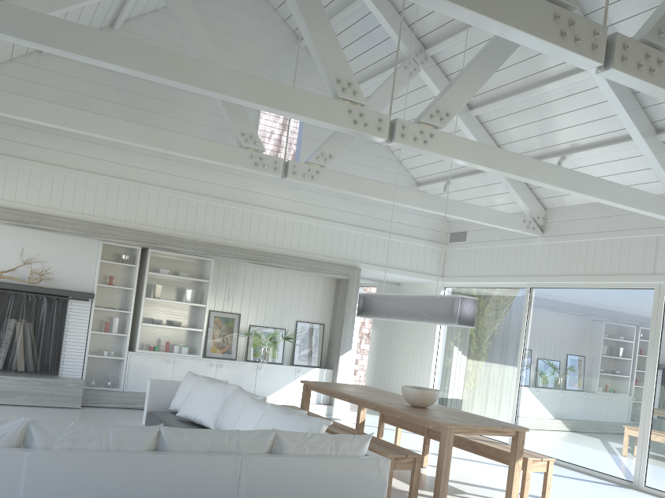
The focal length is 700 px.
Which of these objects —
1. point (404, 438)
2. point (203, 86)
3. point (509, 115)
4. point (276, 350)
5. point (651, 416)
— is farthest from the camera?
point (276, 350)

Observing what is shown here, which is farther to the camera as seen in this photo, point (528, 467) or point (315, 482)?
point (528, 467)

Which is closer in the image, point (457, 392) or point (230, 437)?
point (230, 437)

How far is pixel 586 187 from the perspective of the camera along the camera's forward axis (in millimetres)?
7073

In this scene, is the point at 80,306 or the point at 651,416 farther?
the point at 80,306

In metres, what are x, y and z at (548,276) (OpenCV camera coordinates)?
(3.01, 0.38, 9.62)

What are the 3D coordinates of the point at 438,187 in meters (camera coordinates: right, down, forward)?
(1.70, -0.98, 11.20)

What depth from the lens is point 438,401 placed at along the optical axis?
11.5 meters

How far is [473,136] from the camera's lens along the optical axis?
30.7ft

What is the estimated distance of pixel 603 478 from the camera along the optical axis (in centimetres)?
821

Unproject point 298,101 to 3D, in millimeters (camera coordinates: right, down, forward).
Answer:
(-268, -1168, 5659)

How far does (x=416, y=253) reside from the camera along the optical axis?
11627 mm

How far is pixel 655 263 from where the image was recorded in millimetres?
8129

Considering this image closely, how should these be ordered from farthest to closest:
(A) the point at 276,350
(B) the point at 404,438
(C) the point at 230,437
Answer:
1. (A) the point at 276,350
2. (B) the point at 404,438
3. (C) the point at 230,437

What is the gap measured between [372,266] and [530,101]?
12.5 feet

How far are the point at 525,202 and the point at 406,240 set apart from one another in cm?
237

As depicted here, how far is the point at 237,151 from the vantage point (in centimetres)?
786

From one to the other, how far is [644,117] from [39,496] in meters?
6.79

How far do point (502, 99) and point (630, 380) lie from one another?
12.4 ft

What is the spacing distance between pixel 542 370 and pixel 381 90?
4.35m

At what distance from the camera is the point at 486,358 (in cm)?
1060

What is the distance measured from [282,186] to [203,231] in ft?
4.65

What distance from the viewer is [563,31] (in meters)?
3.82
